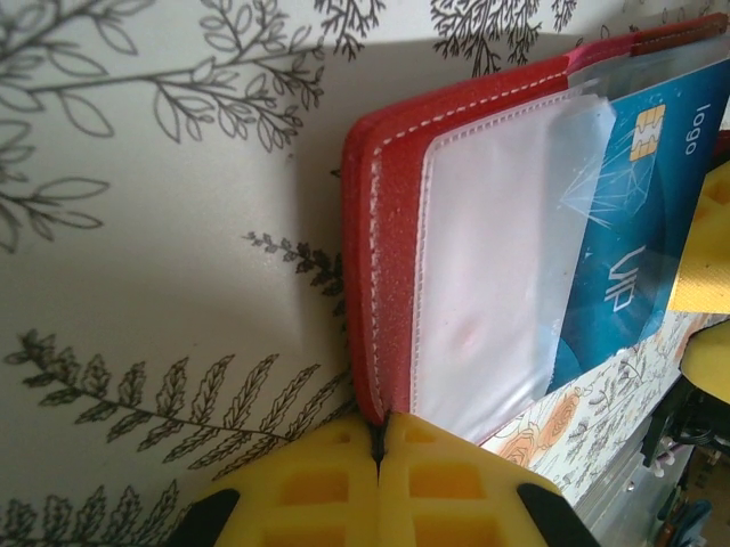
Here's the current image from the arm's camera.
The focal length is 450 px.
What's the 3D distance the surface at (201, 392) to the surface at (440, 174)? Answer in a sentence.
As the crow flies, the surface at (201, 392) to the surface at (440, 174) is 5.0 centimetres.

Tell me if the surface at (201, 392) is beyond 13 centimetres from the camera. True or false?
False

Let me know the depth of the surface at (440, 174). Answer in a sentence.
By my estimate, the surface at (440, 174) is 7.1 centimetres from the camera.

What distance separates the surface at (546, 63) from the camera? Tell me briefly.
The depth of the surface at (546, 63) is 8.2 centimetres.

in the picture how much farther away the surface at (666, 399) is than the surface at (242, 280)
Answer in a sentence.
The additional distance from the camera to the surface at (666, 399), beyond the surface at (242, 280), is 31.1 centimetres.

please estimate depth for the surface at (518, 72)
Answer in a sentence.
The distance from the camera to the surface at (518, 72) is 7.7 centimetres.

Measure how far the surface at (518, 72) and the surface at (546, 63) are from each other. Answer in a sentence.
The surface at (518, 72) and the surface at (546, 63) sit about 1.0 centimetres from each other.

